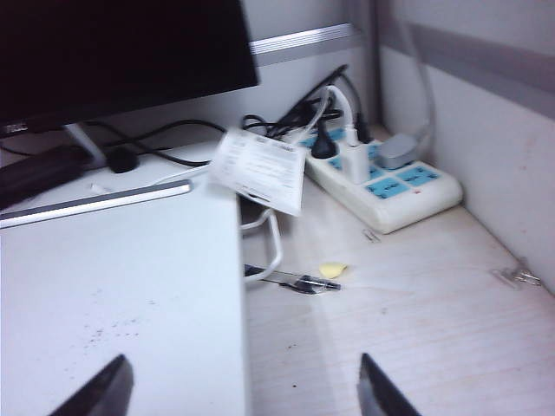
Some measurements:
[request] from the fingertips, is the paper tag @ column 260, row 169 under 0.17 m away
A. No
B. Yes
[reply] A
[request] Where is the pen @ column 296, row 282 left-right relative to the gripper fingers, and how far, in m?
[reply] Right 0.017 m
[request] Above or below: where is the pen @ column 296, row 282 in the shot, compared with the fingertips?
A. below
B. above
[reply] B
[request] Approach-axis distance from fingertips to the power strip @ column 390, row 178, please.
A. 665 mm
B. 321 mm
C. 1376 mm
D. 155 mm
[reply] B
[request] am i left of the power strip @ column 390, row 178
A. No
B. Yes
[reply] B
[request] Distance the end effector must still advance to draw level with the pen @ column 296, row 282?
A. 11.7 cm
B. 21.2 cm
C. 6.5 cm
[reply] B
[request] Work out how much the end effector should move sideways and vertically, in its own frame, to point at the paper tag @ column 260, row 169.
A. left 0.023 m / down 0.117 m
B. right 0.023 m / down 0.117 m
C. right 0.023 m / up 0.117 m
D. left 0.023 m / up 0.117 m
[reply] A
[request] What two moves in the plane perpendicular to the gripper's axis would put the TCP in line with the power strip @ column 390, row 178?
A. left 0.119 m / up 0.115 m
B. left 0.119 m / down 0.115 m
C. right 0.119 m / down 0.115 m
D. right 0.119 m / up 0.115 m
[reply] C
